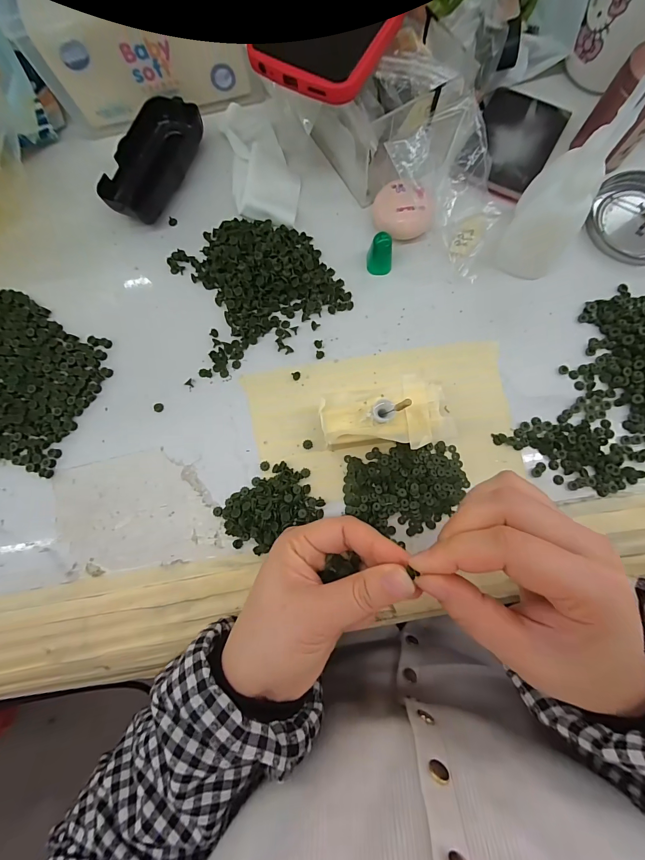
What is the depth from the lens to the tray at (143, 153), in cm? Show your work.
Opposite edges: (183, 99), (123, 215)
Actual size across the line of sight: about 11.2 cm
Size in the image = sqrt((183 - 123)^2 + (215 - 99)^2) = 131 px
Focal length: about 340 px
Distance = focal length * actual size / size in the image = 340 * 11.2 / 131 = 29.1 cm
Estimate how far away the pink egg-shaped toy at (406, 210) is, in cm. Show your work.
Opposite edges: (400, 180), (400, 241)
Actual size across the line of sight: about 5.0 cm
Size in the image = 241 - 180 = 61 px
Distance = focal length * actual size / size in the image = 340 * 5.0 / 61 = 27.9 cm
